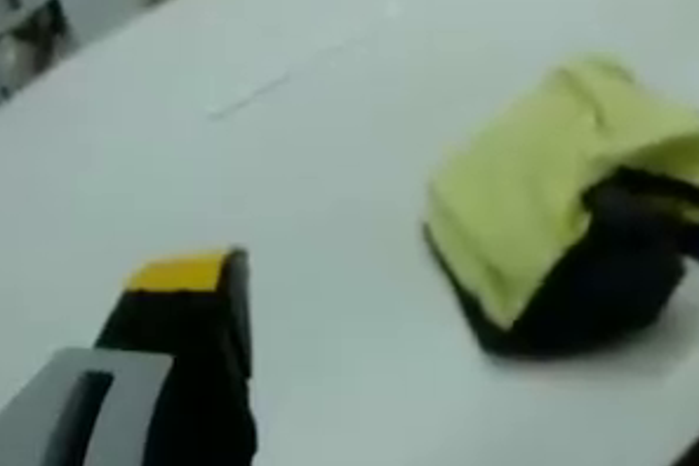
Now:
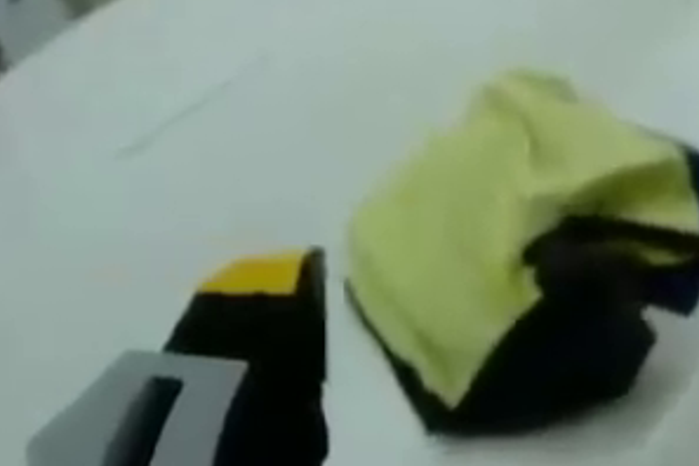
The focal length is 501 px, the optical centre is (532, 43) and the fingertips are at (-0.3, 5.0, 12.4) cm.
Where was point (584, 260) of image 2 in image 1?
[631, 213]
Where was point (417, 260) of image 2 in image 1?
[491, 205]
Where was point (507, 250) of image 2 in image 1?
[568, 199]
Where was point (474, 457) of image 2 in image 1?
[522, 377]
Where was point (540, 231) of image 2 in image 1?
[597, 181]
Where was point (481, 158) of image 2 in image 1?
[550, 125]
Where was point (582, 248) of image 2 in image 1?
[631, 200]
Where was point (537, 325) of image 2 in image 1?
[588, 252]
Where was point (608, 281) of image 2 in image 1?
[651, 233]
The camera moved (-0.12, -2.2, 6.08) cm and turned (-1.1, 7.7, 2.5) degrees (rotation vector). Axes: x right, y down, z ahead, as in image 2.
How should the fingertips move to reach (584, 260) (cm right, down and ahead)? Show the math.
Same point in image 1: (631, 213)
Lens distortion: too large to triangulate
Depth by eye ~ 24.2 cm
Right of the camera ~ 2.7 cm
Down from the camera ~ 11.3 cm
From the fingertips = (right, down, depth) - fingertips = (2.7, 11.3, 24.2) - (-0.3, 5.0, 12.4) = (3.0, 6.3, 11.8) cm
Between the fingers? no
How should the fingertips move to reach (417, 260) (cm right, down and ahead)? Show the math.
Same point in image 1: (491, 205)
Lens distortion: too large to triangulate
Depth by eye ~ 29.5 cm
Right of the camera ~ -7.4 cm
Down from the camera ~ 13.9 cm
From the fingertips = (right, down, depth) - fingertips = (-7.4, 13.9, 29.5) - (-0.3, 5.0, 12.4) = (-7.1, 8.9, 17.1) cm
Between the fingers? no
